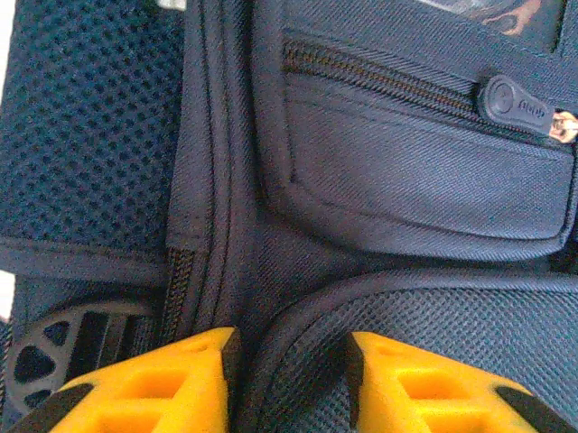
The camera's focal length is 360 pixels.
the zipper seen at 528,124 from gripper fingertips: 112 mm
